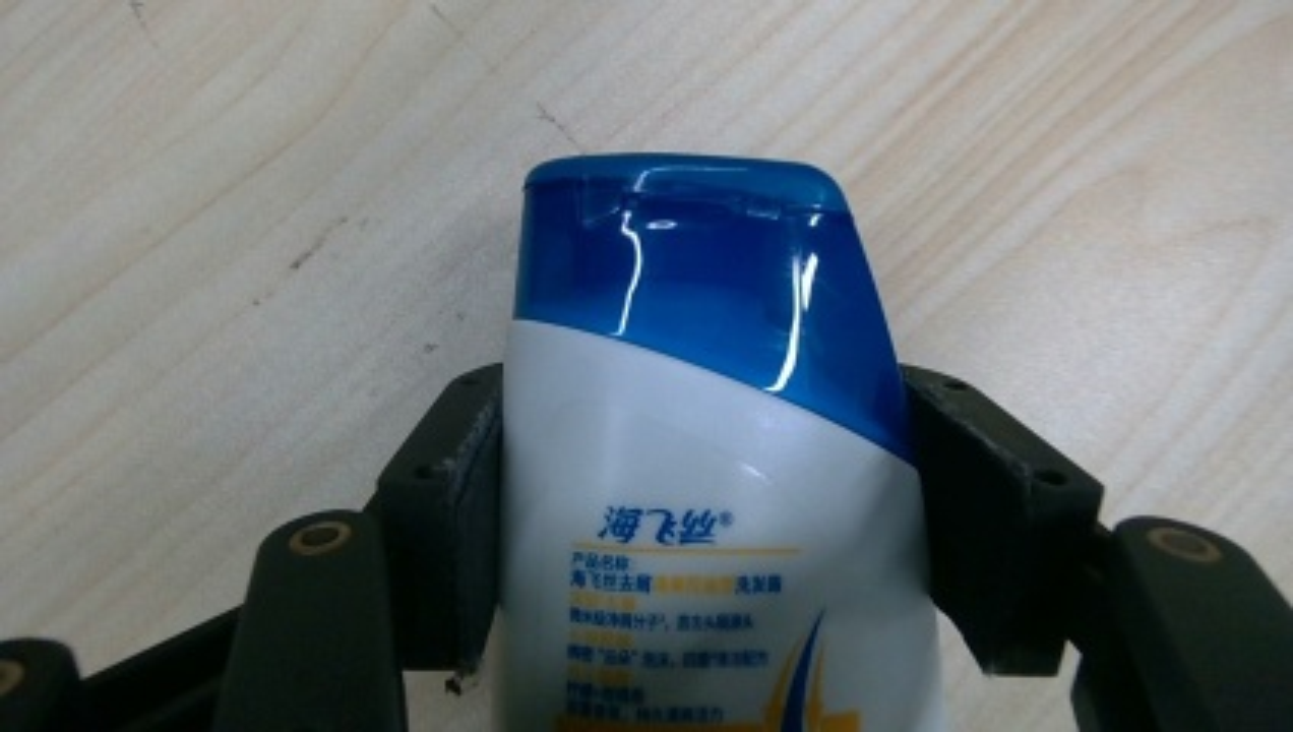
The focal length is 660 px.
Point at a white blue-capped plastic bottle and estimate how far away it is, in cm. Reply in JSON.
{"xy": [721, 608], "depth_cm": 6.3}
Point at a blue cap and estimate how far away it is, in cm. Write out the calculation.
Pixel: (693, 257)
Opposite edges: (701, 365), (774, 164)
Size in the image = √((774 − 701)² + (365 − 164)²) = 214 px
True size ≈ 2.2 cm
Depth = focal length × true size / size in the image = 660 × 2.2 / 214 = 6.8 cm
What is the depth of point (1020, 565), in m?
0.07
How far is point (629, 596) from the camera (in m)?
0.06
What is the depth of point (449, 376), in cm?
11.0
